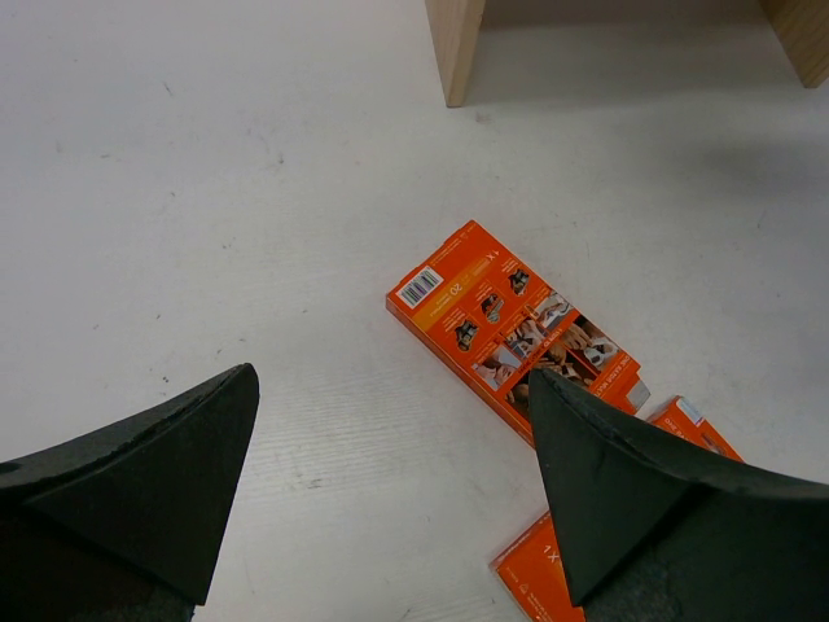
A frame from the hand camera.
approach-axis distance from the fingertips to the orange pack at pixel [473, 301]: 17.4 centimetres
the orange pack at pixel [473, 301] offset left or right of the gripper: 4.9 centimetres to the right
